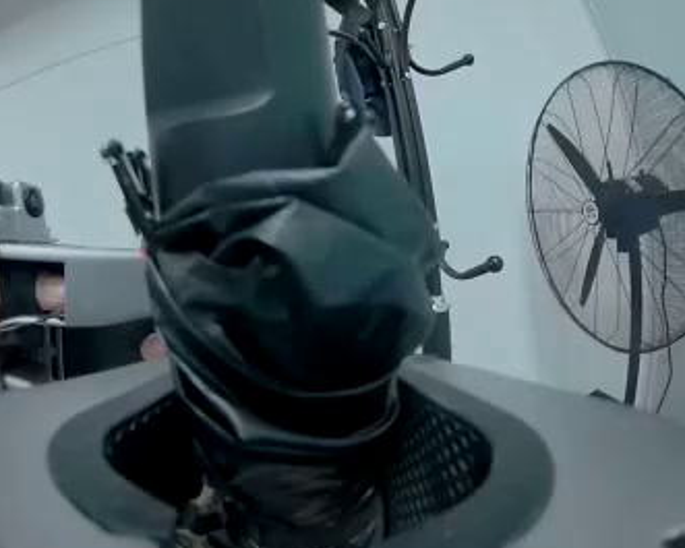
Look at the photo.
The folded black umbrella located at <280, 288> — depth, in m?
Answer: 0.065 meters.
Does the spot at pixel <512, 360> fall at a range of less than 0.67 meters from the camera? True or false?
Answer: False.
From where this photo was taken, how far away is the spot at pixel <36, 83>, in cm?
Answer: 102.8 centimeters.
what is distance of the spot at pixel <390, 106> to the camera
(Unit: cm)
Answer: 46.1 centimeters.
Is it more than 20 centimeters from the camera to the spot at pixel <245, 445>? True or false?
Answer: False.
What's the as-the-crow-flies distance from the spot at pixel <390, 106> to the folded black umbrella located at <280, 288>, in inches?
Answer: 19.3 inches.
